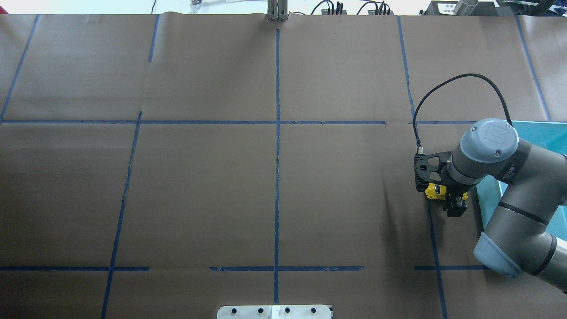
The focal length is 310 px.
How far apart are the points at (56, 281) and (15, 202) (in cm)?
24.2
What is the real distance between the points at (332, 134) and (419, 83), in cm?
32.2
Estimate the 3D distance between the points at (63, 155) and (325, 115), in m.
0.742
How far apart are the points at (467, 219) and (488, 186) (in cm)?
9.7
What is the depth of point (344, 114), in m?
0.907
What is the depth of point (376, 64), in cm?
97.5
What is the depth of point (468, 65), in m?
0.977
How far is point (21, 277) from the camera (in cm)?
73.6
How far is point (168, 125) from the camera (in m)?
0.892
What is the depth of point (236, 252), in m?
0.767
